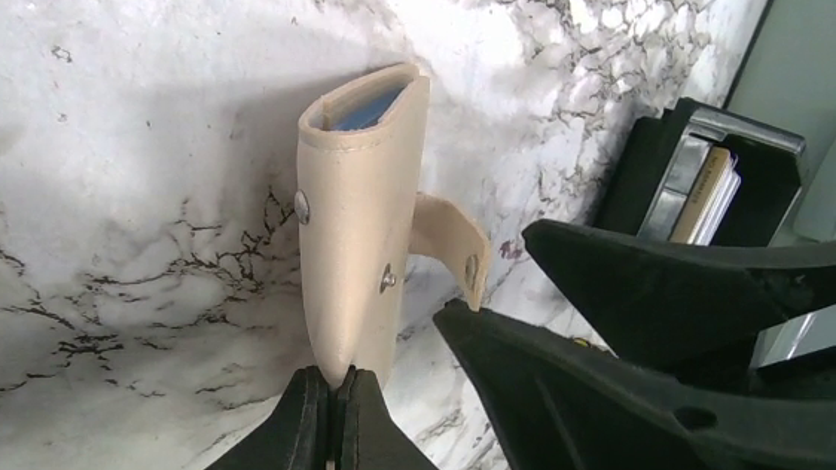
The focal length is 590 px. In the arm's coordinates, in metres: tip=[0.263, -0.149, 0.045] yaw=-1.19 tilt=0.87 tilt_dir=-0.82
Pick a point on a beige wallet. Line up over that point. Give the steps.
Beige wallet: pixel (357, 228)
Where the gripper would land: (255, 331)
Offset right in the picture ≈ -0.002 m
Offset up in the picture ≈ 0.047 m
Picture right, in the arm's axes = (cos(yaw), sin(yaw)) = (cos(-1.19), sin(-1.19)) = (0.372, -0.928)
Picture up, in the arm's axes = (-sin(yaw), cos(yaw)) = (0.928, 0.372)
Move = offset right × picture right + offset up × picture up = -0.002 × (0.372, -0.928) + 0.047 × (0.928, 0.372) = (0.043, 0.019) m
Goal = tip + move = (0.263, -0.149) + (0.043, 0.019) = (0.306, -0.130) m
Length of the move = √(0.043² + 0.019²) = 0.047 m
Already lined up (within 0.02 m)? 0.047 ≥ 0.02, so no
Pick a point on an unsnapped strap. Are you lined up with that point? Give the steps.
Unsnapped strap: pixel (447, 243)
Where the gripper would land: (255, 331)
Offset right in the picture ≈ 0.061 m
Offset up in the picture ≈ 0.013 m
Picture right, in the arm's axes = (cos(yaw), sin(yaw)) = (cos(-1.19), sin(-1.19)) = (0.372, -0.928)
Picture up, in the arm's axes = (-sin(yaw), cos(yaw)) = (0.928, 0.372)
Move = offset right × picture right + offset up × picture up = 0.061 × (0.372, -0.928) + 0.013 × (0.928, 0.372) = (0.035, -0.052) m
Goal = tip + move = (0.263, -0.149) + (0.035, -0.052) = (0.298, -0.201) m
Length of the move = √(0.035² + (-0.052)²) = 0.063 m
Lined up (within 0.02 m)? 0.063 ≥ 0.02, so no
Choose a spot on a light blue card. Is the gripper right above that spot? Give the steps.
Light blue card: pixel (369, 106)
Where the gripper would land: (255, 331)
Offset right in the picture ≈ 0.032 m
Offset up in the picture ≈ 0.059 m
Picture right, in the arm's axes = (cos(yaw), sin(yaw)) = (cos(-1.19), sin(-1.19)) = (0.372, -0.928)
Picture up, in the arm's axes = (-sin(yaw), cos(yaw)) = (0.928, 0.372)
Move = offset right × picture right + offset up × picture up = 0.032 × (0.372, -0.928) + 0.059 × (0.928, 0.372) = (0.067, -0.008) m
Goal = tip + move = (0.263, -0.149) + (0.067, -0.008) = (0.330, -0.157) m
Length of the move = √(0.067² + (-0.008)²) = 0.067 m
Lined up (within 0.02 m)? 0.067 ≥ 0.02, so no
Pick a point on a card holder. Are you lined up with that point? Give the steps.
Card holder: pixel (640, 168)
Where the gripper would land: (255, 331)
Offset right in the picture ≈ 0.249 m
Offset up in the picture ≈ -0.013 m, ignoring height (the point only appears above the landing spot because of the viewpoint)
Picture right, in the arm's axes = (cos(yaw), sin(yaw)) = (cos(-1.19), sin(-1.19)) = (0.372, -0.928)
Picture up, in the arm's axes = (-sin(yaw), cos(yaw)) = (0.928, 0.372)
Move = offset right × picture right + offset up × picture up = 0.249 × (0.372, -0.928) + (-0.013) × (0.928, 0.372) = (0.081, -0.236) m
Goal = tip + move = (0.263, -0.149) + (0.081, -0.236) = (0.344, -0.385) m
Length of the move = √(0.081² + (-0.236)²) = 0.250 m
Lined up (within 0.02 m)? 0.250 ≥ 0.02, so no
